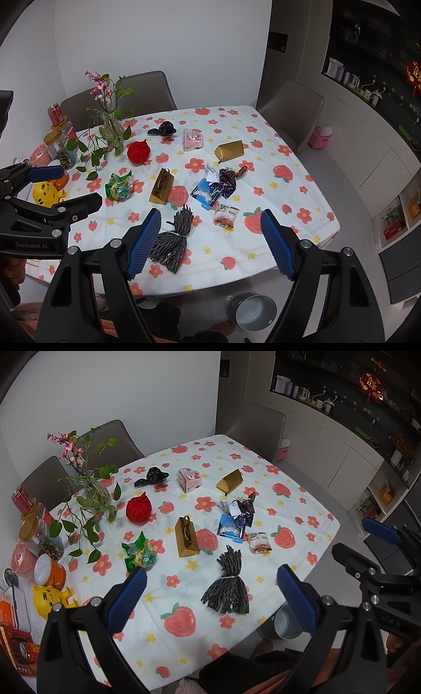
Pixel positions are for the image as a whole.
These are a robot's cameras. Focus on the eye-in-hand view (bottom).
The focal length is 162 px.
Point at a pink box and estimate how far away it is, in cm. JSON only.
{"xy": [188, 480], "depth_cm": 51.3}
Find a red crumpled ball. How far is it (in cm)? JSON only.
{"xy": [138, 509], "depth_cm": 41.7}
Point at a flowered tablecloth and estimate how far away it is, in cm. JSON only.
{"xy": [237, 457], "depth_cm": 70.3}
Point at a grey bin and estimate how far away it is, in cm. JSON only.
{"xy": [286, 623], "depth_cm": 87.2}
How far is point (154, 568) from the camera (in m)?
0.388
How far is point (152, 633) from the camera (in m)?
0.289
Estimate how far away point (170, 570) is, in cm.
38.7
